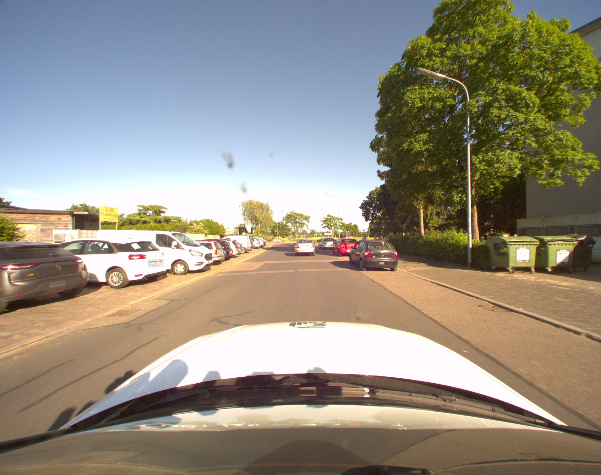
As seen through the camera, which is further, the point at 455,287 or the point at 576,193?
the point at 576,193

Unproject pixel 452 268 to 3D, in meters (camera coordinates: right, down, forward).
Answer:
(6.76, 1.47, 10.31)

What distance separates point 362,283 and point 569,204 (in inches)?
836

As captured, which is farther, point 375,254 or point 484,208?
point 484,208

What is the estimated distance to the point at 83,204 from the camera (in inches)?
931

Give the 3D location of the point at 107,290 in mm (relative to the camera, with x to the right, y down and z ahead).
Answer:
(-6273, 1706, 7139)

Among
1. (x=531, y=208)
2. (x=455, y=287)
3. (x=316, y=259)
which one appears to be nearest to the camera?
(x=455, y=287)

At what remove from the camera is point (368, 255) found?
398 inches

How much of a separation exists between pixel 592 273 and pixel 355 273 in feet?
28.8

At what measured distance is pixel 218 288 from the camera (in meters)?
7.36

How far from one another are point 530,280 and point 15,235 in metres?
19.4

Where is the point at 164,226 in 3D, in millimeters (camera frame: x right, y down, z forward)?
(-16533, -1076, 26563)

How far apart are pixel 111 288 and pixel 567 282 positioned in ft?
47.1

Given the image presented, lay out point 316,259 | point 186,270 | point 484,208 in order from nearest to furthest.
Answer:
1. point 186,270
2. point 316,259
3. point 484,208

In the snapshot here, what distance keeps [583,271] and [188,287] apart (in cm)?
1508

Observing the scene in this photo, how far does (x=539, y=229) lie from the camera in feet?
41.8

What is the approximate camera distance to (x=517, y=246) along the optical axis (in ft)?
28.2

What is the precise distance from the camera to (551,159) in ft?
31.7

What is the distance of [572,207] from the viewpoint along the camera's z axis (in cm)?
1711

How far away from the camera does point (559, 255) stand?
28.0 feet

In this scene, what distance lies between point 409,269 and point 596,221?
27.5 ft

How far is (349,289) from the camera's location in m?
6.75
